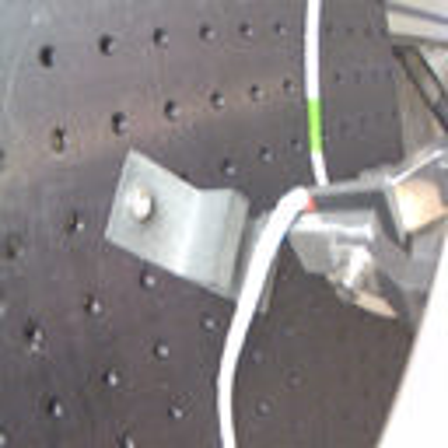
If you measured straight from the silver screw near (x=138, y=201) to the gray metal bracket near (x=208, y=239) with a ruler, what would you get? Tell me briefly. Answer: approx 0.03 meters
